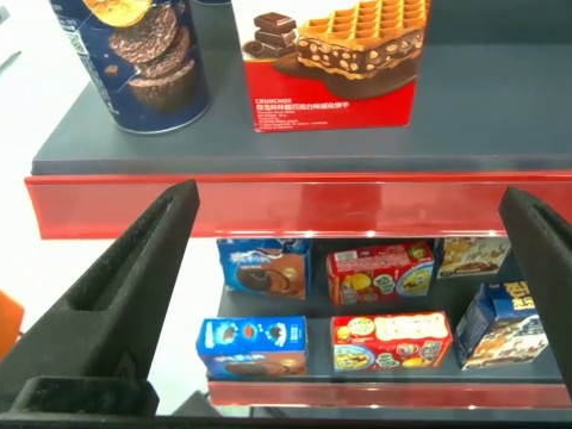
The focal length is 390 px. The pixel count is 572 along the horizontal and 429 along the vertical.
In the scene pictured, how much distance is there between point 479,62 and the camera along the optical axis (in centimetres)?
28.0

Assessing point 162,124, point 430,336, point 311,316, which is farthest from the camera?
point 311,316

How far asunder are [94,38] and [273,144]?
0.112 metres

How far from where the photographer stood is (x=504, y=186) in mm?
211

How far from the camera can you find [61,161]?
25.2 cm

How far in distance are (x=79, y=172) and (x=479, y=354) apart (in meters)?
0.491

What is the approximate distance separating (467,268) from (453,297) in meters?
0.053

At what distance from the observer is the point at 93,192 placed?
243 millimetres

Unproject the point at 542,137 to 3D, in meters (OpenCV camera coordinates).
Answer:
(0.153, -0.046, 0.220)

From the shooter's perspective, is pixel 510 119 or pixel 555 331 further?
pixel 510 119

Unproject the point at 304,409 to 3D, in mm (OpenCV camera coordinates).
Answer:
(27, 282, 557)

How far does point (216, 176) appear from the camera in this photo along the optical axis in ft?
0.768

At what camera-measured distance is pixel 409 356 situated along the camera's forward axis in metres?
0.504

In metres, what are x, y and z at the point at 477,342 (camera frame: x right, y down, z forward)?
(0.241, 0.161, 0.468)

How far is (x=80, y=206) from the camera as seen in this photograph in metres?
0.248

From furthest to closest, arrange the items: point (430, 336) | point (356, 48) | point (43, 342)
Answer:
point (430, 336)
point (356, 48)
point (43, 342)

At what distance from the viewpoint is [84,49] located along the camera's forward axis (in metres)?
0.230

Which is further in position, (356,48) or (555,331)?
(356,48)

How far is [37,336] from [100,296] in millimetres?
14

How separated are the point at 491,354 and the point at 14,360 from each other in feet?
1.781

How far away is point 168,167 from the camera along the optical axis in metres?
0.246

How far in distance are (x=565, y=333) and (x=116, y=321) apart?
3.98 inches

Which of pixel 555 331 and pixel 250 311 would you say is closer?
pixel 555 331
